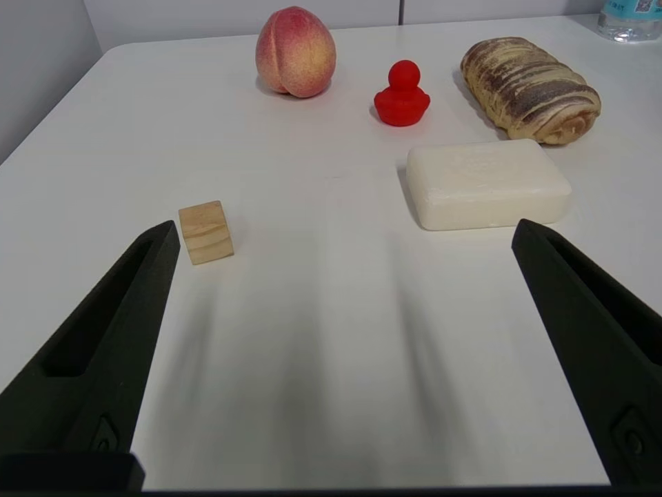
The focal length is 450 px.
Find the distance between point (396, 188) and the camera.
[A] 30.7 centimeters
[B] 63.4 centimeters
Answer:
A
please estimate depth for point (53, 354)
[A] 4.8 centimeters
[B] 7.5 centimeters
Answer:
B
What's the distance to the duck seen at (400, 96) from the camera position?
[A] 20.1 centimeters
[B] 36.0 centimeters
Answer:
B
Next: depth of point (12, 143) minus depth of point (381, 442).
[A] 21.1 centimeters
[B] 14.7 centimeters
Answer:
A
